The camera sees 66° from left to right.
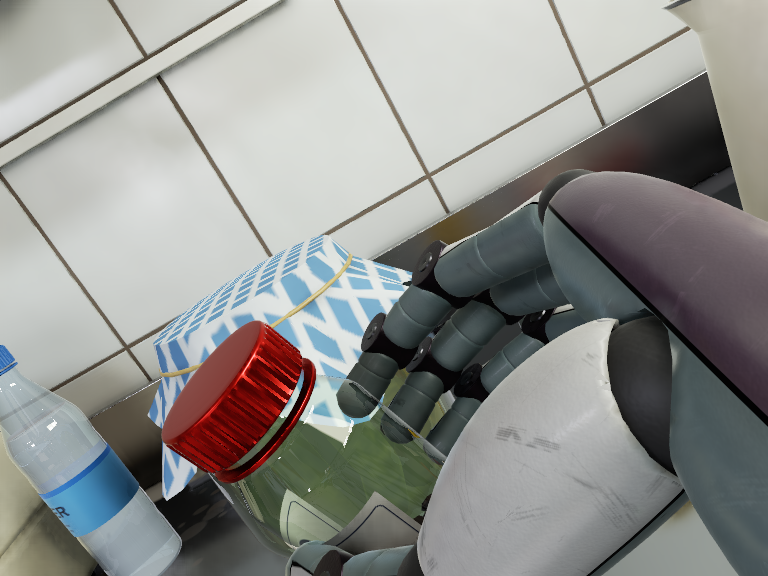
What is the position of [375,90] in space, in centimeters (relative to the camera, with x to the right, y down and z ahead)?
(-0.9, -21.3, 63.9)

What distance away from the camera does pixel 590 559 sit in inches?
3.30

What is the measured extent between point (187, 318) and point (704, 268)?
348mm

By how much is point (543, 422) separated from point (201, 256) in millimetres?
631

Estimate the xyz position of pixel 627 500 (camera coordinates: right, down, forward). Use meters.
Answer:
(0.032, 0.028, 0.078)

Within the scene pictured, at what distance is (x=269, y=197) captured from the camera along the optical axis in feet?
2.159

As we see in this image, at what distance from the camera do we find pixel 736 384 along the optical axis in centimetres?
6.5

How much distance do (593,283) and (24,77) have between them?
68.6 cm

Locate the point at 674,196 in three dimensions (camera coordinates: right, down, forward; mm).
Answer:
(48, -15, 98)

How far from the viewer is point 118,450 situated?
2.299 ft

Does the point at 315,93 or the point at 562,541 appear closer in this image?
the point at 562,541

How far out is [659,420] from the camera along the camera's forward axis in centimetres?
7.6

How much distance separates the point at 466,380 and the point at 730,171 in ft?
1.977

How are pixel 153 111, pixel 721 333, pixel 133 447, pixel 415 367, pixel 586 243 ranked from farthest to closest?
pixel 133 447
pixel 153 111
pixel 415 367
pixel 586 243
pixel 721 333

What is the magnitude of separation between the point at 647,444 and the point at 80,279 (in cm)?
69.6

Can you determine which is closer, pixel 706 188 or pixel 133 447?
pixel 706 188

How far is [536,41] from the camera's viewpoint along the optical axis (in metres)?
0.640

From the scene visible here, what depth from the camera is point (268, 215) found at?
663 mm

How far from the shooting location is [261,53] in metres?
0.621

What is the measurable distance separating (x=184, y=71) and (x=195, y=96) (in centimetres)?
2.7

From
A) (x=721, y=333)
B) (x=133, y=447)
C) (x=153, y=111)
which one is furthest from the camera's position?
(x=133, y=447)

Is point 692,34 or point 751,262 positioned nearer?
point 751,262

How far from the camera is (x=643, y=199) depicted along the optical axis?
0.099 metres
